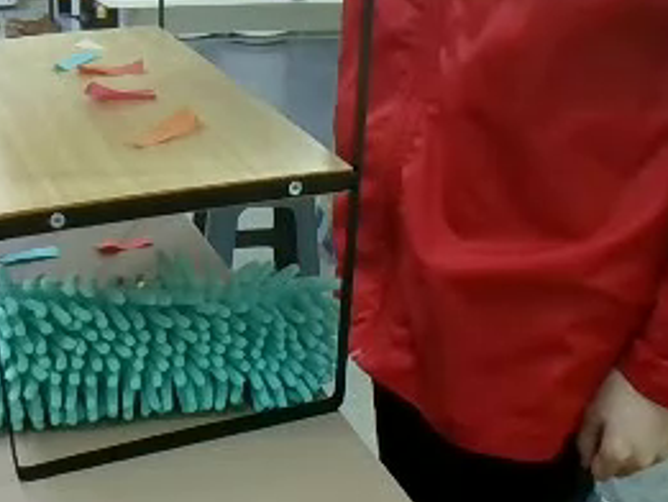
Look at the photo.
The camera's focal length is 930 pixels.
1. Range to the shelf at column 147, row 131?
It's roughly 55.2 cm from the lens.
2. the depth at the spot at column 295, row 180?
Roughly 49.6 cm.
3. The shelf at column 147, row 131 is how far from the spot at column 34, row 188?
Looks like 10.8 cm.
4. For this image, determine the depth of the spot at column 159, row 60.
Looks like 70.4 cm.
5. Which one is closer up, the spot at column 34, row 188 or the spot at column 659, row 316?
Going with the spot at column 34, row 188.
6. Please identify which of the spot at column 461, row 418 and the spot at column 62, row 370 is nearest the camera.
The nearer one is the spot at column 62, row 370.
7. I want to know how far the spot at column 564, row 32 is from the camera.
Looks like 52.2 cm.
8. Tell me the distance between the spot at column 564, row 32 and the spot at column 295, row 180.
18.2 cm or so.
